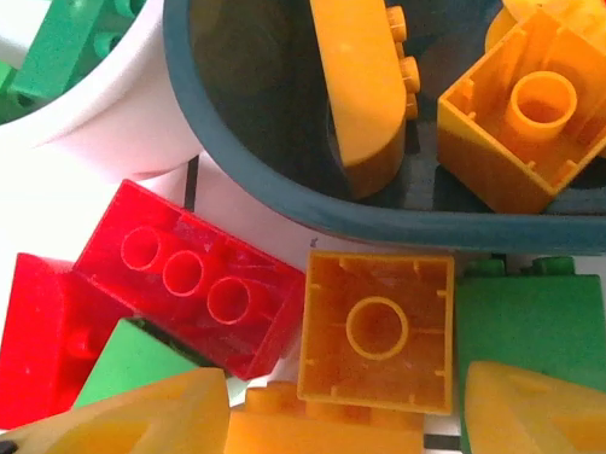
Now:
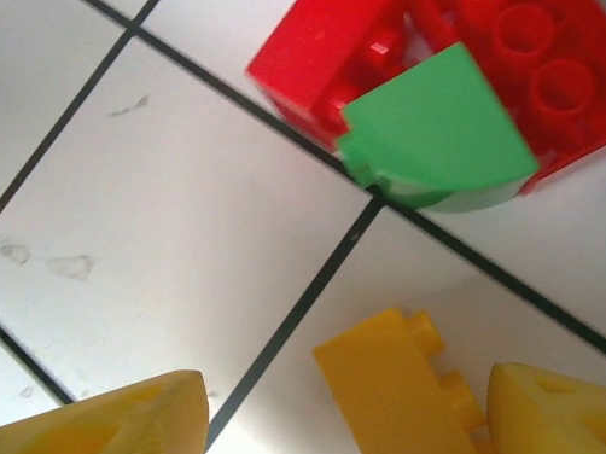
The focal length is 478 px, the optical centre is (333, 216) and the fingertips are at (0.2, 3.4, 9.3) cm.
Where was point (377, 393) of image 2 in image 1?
out of view
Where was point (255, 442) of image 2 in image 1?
out of view
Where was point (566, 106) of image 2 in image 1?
[237, 312]
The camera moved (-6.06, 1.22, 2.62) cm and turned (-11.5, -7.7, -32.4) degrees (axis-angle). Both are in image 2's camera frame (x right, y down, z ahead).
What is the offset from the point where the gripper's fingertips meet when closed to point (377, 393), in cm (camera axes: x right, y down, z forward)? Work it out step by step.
Same point in image 1: out of view, so can't triangulate
Estimated depth ≈ 10.8 cm
Right of the camera = (x − centre x) × depth / focal length = (377 − 333) × 10.8 / 478 = 1.0 cm
Down from the camera = (y − centre y) × depth / focal length = (393 − 216) × 10.8 / 478 = 4.0 cm
Offset = (right, down, depth) − fingertips = (1.0, 4.0, 10.8) − (0.2, 3.4, 9.3) = (0.8, 0.6, 1.5) cm
Between the fingers? maybe
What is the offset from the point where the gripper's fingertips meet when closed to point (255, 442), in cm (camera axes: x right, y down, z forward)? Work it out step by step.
Same point in image 1: out of view, so can't triangulate
Estimated depth ≈ 12.4 cm
Right of the camera = (x − centre x) × depth / focal length = (255 − 333) × 12.4 / 478 = -2.0 cm
Down from the camera = (y − centre y) × depth / focal length = (442 − 216) × 12.4 / 478 = 5.9 cm
Offset = (right, down, depth) − fingertips = (-2.0, 5.9, 12.4) − (0.2, 3.4, 9.3) = (-2.2, 2.5, 3.1) cm
Between the fingers? no
